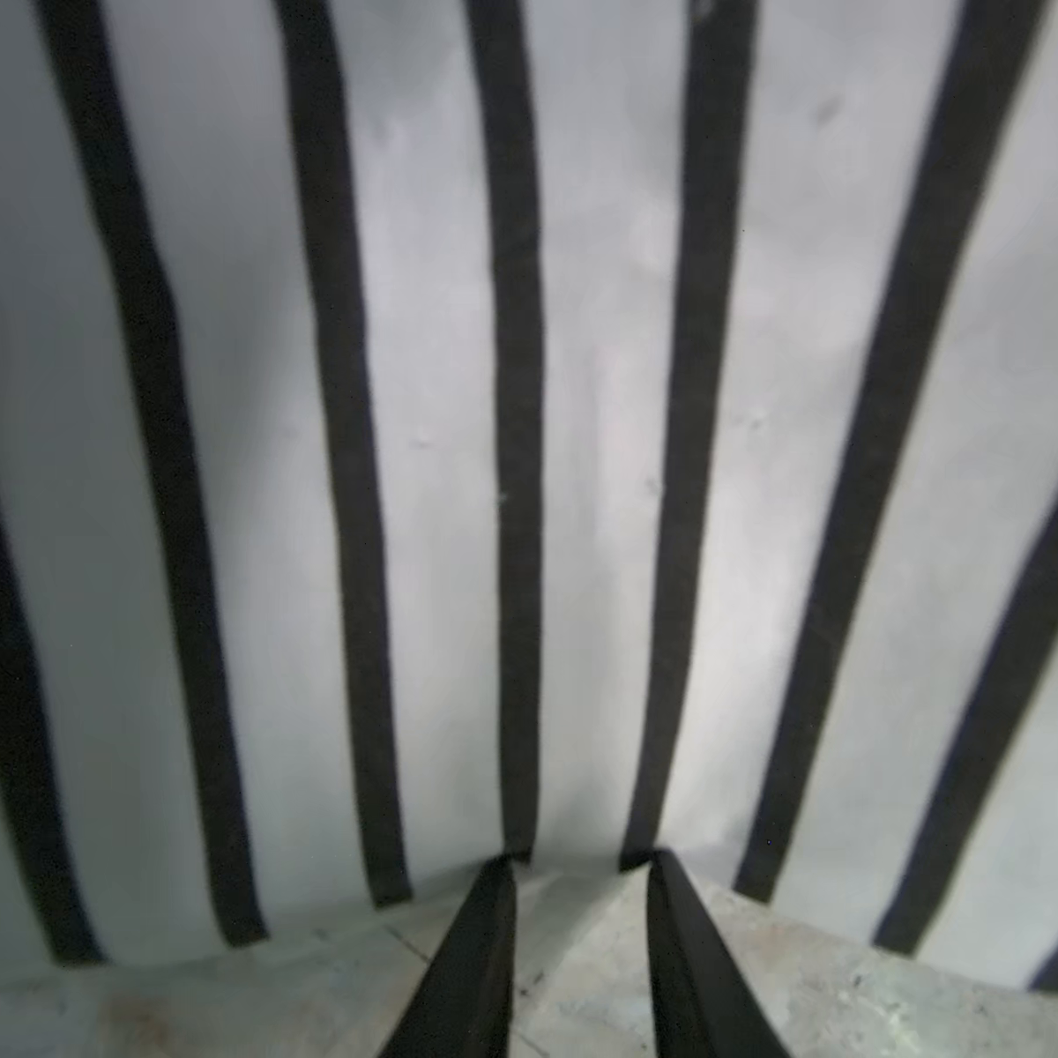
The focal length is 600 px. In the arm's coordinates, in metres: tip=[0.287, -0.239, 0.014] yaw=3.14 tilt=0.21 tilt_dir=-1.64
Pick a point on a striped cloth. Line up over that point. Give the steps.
Striped cloth: pixel (559, 431)
Where the gripper would land: (576, 844)
Gap right in the image ≈ -0.002 m
Gap up in the image ≈ 0.067 m
Image right, in the arm's axes = (cos(yaw), sin(yaw)) = (cos(3.14), sin(3.14)) = (-1.000, 0.002)
Image up, in the arm's axes = (-sin(yaw), cos(yaw)) = (-0.002, -1.000)
Move = gap right · image right + gap up · image up = -0.002 · (-1.000, 0.002) + 0.067 · (-0.002, -1.000) = (0.002, -0.067) m
Goal = tip + move = (0.287, -0.239) + (0.002, -0.067) = (0.289, -0.306) m
Distance to move = √(0.002² + (-0.067)²) = 0.067 m
Lined up already (within 0.02 m)? 0.067 ≥ 0.02, so no
